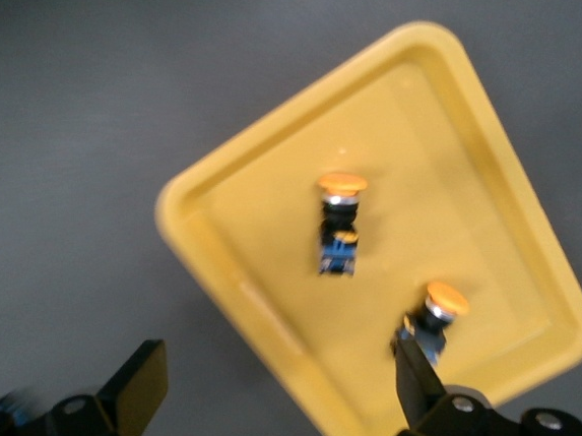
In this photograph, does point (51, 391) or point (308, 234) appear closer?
point (308, 234)

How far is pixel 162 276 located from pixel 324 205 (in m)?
0.165

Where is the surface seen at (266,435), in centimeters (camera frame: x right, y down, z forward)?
(-2.6, 22.9, 41.3)

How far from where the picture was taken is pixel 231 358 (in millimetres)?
386

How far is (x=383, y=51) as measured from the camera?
28.1 cm

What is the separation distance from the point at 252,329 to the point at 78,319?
0.170 metres

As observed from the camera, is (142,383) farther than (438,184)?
No

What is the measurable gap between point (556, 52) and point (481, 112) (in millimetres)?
82

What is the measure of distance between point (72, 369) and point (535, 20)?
0.514 metres

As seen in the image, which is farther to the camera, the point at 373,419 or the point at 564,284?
the point at 373,419

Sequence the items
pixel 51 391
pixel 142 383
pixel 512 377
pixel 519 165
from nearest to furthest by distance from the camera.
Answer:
pixel 142 383 → pixel 519 165 → pixel 512 377 → pixel 51 391

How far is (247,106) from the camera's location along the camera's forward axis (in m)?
0.316

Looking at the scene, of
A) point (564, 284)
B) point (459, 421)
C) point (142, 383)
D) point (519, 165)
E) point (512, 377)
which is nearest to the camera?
point (459, 421)

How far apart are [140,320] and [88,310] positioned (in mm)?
49

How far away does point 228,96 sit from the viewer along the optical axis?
0.314m

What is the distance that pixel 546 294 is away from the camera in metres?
0.356

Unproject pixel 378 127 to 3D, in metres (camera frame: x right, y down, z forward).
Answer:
(0.071, -0.074, 0.318)

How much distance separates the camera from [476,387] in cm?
37.3

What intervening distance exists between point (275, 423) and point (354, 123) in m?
0.312

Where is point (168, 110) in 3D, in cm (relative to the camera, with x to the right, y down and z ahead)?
(-9.9, -8.7, 31.8)

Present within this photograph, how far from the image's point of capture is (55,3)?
11.66 inches

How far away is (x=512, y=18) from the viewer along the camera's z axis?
0.971ft

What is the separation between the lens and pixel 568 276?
331mm
